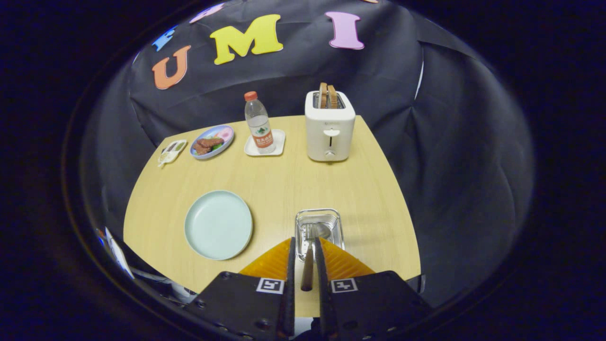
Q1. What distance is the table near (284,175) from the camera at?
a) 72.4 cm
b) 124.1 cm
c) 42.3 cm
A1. c

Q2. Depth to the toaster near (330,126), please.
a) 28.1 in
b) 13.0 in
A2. b

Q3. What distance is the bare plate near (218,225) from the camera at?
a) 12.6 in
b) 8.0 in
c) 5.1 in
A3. a

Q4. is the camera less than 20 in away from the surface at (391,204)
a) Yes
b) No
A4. a

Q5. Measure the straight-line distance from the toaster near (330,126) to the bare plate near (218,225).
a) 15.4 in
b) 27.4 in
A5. a

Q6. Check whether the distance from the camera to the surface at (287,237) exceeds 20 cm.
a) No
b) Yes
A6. b

